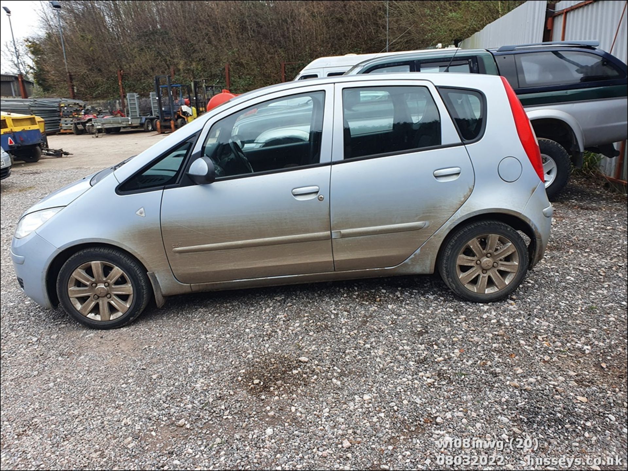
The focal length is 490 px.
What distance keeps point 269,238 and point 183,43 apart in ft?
93.5

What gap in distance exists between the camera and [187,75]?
1113 inches

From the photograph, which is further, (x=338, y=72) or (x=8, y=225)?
(x=338, y=72)

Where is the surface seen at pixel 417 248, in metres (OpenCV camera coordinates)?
(0.77, 0.10, 3.70)

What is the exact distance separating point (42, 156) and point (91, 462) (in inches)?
645

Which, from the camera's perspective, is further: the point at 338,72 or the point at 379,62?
the point at 338,72

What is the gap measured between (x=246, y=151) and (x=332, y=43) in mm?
23990

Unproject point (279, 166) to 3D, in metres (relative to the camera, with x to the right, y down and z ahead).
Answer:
(-0.25, -0.50, 3.60)

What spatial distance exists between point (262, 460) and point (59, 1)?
37.3 meters

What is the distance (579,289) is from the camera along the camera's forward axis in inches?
155

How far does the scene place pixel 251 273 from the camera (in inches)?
147

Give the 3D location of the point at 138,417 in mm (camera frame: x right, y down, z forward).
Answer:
(-982, 1021, 2770)

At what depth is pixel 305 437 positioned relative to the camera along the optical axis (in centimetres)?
253

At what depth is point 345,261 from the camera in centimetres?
372

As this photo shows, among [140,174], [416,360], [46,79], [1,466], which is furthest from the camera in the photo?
[46,79]

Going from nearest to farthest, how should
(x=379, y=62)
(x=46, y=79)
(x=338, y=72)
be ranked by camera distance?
(x=379, y=62) → (x=338, y=72) → (x=46, y=79)

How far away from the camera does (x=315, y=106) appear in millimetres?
3670

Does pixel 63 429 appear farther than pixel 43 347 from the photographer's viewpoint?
No

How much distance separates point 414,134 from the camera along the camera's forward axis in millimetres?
3607

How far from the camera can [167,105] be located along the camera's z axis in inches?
941

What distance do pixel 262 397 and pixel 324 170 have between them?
5.27 feet

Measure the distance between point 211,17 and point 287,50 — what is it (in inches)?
215

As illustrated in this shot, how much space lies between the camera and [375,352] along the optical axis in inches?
127
